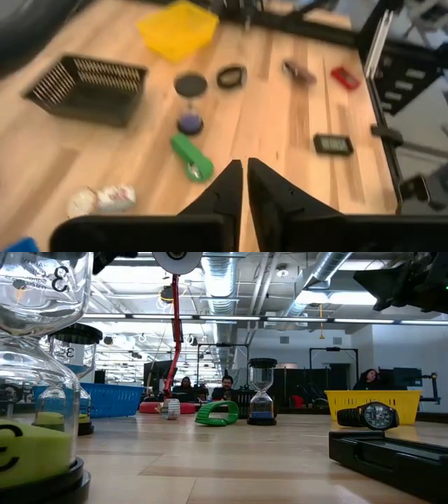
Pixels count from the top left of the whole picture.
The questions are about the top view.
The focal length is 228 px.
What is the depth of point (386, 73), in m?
0.635
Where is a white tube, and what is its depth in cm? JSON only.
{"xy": [107, 199], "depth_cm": 27.2}
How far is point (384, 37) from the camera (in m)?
0.529
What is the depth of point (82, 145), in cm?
34.7
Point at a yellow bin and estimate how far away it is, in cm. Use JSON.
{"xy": [178, 29], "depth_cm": 55.8}
